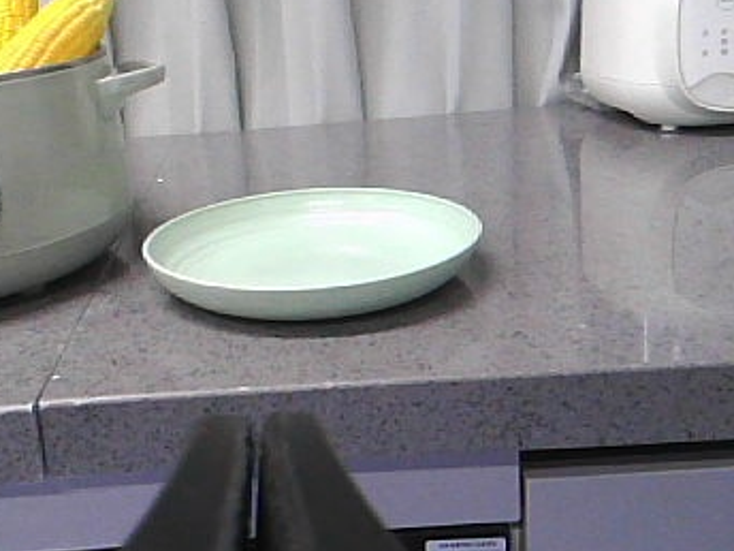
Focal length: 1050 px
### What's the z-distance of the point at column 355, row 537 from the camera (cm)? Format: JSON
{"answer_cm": 9.0}

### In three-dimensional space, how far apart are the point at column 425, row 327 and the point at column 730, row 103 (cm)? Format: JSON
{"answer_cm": 47.6}

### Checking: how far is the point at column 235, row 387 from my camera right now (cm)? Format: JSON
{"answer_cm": 49.1}

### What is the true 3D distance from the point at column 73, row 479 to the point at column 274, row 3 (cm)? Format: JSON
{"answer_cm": 67.7}

